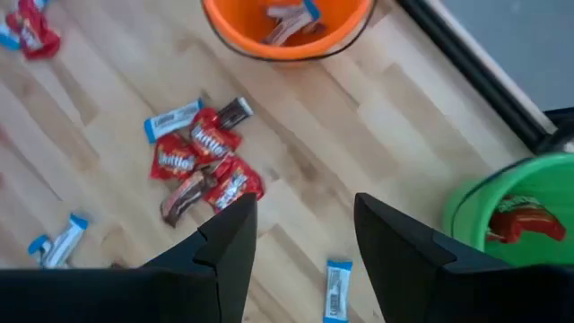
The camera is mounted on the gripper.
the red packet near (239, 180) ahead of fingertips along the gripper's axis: 26.5 cm
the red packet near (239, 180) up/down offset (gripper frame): down by 11.0 cm
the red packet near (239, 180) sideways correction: left by 7.4 cm
